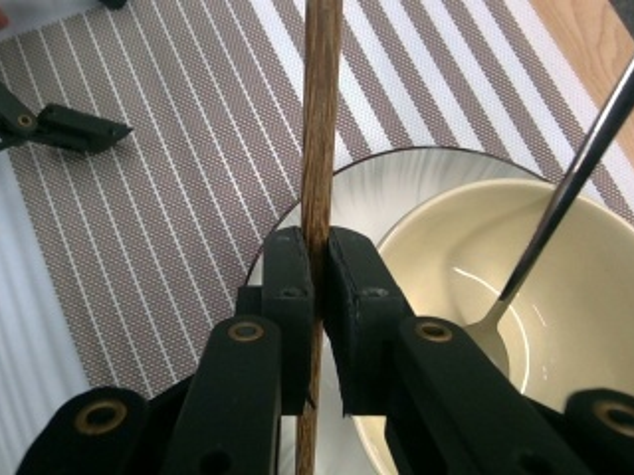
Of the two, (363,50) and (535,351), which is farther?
(363,50)

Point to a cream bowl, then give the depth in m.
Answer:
(621, 327), 0.172 m

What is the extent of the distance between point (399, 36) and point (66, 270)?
21.8 centimetres

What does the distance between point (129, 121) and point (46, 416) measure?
5.93 inches

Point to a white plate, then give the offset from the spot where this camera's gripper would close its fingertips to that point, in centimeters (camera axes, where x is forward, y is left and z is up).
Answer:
(375,187), offset (9.5, -2.9, 3.0)

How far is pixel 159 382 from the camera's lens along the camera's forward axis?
0.646 ft

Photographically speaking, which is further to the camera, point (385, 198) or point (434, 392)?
point (385, 198)

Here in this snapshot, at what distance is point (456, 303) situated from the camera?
20.3cm

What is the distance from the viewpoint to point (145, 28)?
0.757ft

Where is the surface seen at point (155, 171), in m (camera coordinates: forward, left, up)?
(0.216, 0.084, 0.034)

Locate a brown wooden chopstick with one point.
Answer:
(317, 119)

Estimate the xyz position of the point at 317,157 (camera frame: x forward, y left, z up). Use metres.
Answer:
(0.092, 0.000, 0.017)

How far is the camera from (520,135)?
0.24 metres

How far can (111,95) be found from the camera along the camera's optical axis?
22.1 centimetres

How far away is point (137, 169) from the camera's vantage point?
21.5 cm

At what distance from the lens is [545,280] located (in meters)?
0.19

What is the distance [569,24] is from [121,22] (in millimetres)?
272

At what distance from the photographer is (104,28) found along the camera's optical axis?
8.98 inches

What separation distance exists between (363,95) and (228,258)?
11.4 cm

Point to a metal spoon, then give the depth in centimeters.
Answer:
[599, 139], 14.4 centimeters

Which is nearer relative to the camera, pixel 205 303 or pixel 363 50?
pixel 205 303
